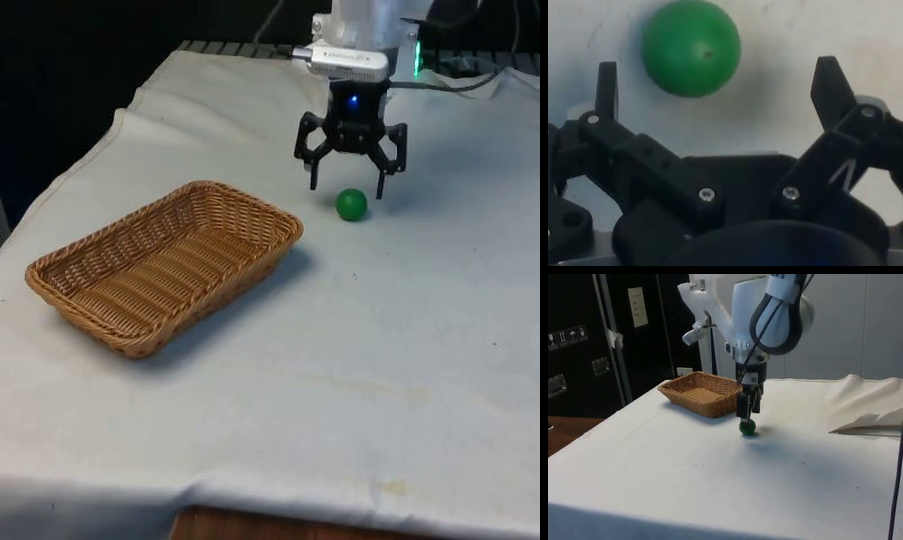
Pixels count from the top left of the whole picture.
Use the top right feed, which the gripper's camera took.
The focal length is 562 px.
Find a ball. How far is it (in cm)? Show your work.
Pixel: (691, 46)
Edges: (641, 47), (741, 47)
Apparent size = 741 - 641 = 100 px
True size: about 4.3 cm
Distance = focal length * true size / apparent size = 562 * 4.3 / 100 = 24.2 cm
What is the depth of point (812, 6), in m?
0.262
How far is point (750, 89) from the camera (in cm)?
28.7
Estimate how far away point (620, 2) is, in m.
0.256
